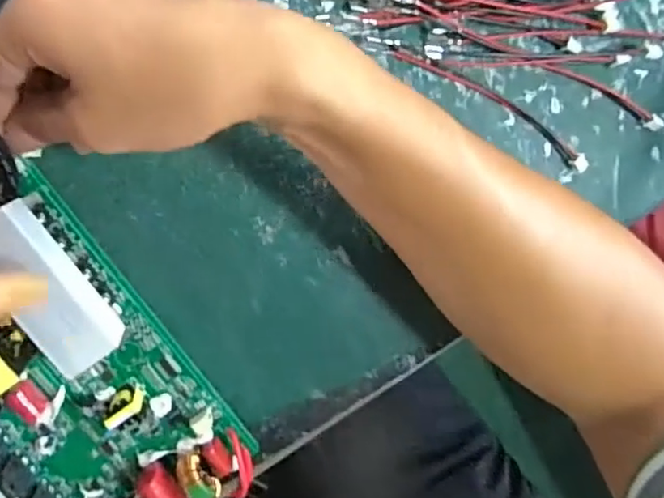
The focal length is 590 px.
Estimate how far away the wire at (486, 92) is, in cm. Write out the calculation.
Edge pixels: (384, 40), (587, 167)
Real size ≈ 11.9 cm
Apparent size = √((587 − 384)² + (167 − 40)²) = 239 px
Depth = focal length × real size / apparent size = 590 × 11.9 / 239 = 29.4 cm
